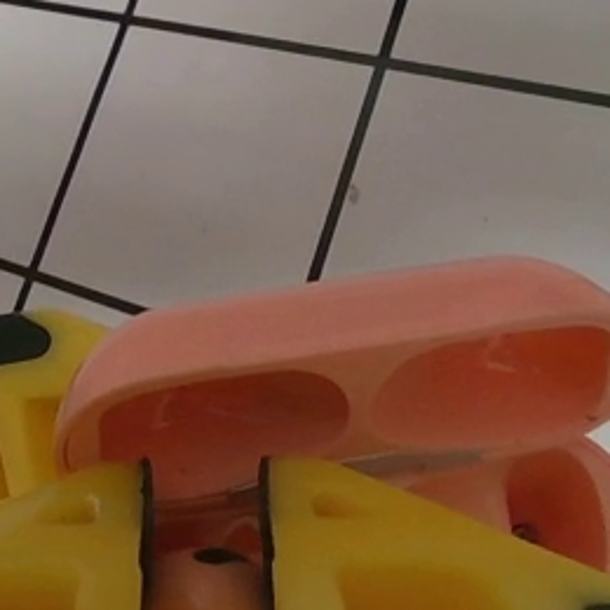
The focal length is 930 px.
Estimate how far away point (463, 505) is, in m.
0.101
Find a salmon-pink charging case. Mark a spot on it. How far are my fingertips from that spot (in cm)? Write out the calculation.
Where the fingertips would meet: pixel (207, 511), depth ~ 9.3 cm
Salmon-pink charging case: pixel (461, 381), depth ~ 9.5 cm
Ahead = object depth - fingertip depth = 9.5 - 9.3 = 0.2 cm
Right of the fingertips ~ 2.6 cm
Down from the fingertips ~ -1.3 cm
Straight-line distance = sqrt(ahead**2 + right**2 + down**2) = sqrt(0.2**2 + 2.6**2 + (-1.3)**2) = 2.9 cm
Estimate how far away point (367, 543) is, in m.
0.071
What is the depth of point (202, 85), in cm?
32.4
